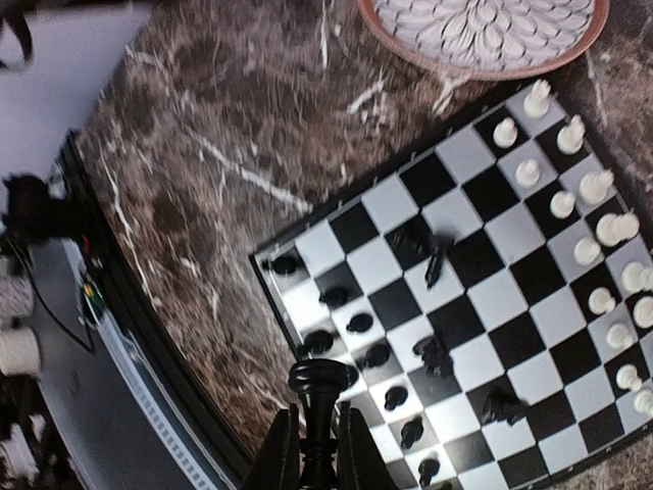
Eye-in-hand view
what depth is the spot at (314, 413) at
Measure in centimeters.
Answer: About 8.8 cm
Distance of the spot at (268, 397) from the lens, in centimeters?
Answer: About 30.1 cm
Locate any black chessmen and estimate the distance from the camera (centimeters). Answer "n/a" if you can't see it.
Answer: (378, 354), 23.8 cm
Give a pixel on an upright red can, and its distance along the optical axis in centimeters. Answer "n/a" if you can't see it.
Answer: n/a
